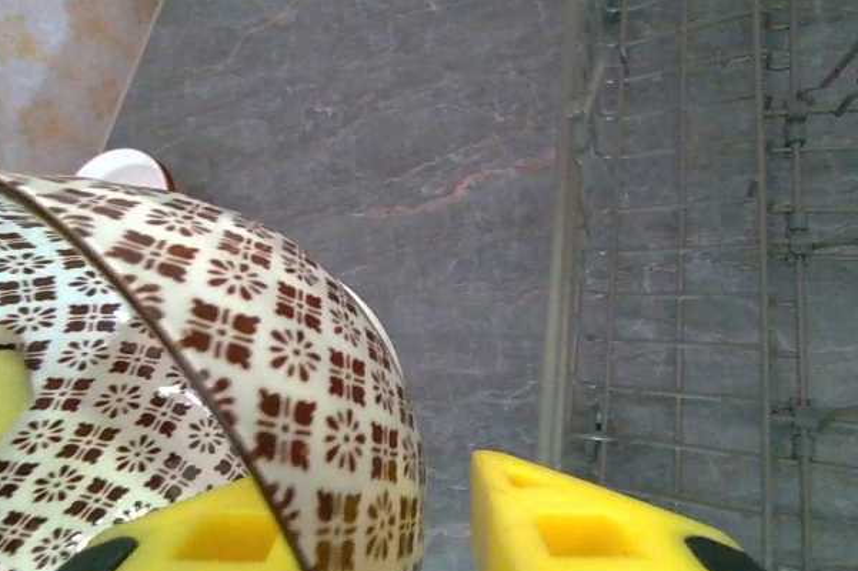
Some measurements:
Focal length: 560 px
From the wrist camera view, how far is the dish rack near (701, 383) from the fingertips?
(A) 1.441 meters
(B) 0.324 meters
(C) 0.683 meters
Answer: B
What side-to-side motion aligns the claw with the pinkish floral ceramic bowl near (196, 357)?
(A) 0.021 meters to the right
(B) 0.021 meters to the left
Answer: B
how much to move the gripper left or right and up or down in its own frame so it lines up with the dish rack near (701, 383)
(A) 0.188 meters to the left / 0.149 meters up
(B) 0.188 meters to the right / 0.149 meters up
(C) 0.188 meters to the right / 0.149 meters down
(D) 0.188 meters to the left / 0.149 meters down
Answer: C
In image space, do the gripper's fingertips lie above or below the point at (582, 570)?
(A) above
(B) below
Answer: A
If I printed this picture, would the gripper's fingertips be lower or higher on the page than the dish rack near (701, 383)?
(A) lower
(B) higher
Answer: A
